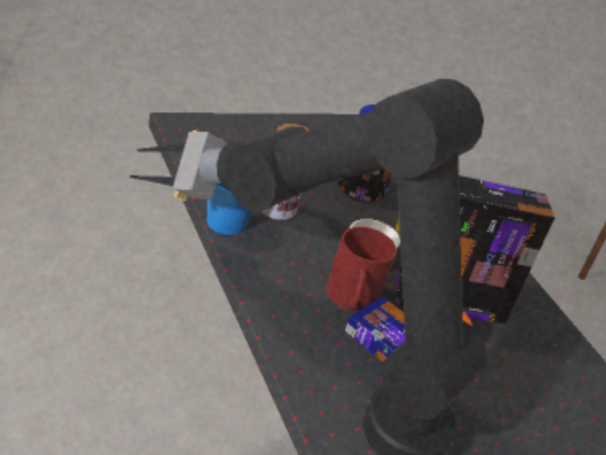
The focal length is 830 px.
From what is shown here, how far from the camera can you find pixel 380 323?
3.712 feet

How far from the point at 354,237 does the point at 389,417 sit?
0.969 feet

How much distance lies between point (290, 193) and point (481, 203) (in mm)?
268

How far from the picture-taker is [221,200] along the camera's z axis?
121.7cm

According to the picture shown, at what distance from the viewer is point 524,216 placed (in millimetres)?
1115

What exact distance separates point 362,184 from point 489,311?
316 mm

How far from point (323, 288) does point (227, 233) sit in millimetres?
170

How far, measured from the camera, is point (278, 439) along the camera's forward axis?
2098 mm

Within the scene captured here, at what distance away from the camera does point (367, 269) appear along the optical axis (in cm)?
113.9

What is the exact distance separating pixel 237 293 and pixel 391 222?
337 mm

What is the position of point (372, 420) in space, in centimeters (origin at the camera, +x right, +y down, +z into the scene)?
(8.2, 22.6, 98.7)

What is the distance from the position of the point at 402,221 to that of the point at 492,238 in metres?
0.30

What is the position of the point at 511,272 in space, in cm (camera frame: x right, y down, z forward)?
(29.9, 6.6, 117.3)

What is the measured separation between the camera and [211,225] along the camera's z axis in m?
1.26

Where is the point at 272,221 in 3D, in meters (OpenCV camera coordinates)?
(-0.047, -0.010, 1.314)

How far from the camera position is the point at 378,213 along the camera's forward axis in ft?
4.58

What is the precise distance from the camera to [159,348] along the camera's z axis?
2260mm

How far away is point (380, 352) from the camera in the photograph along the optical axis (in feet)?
3.65
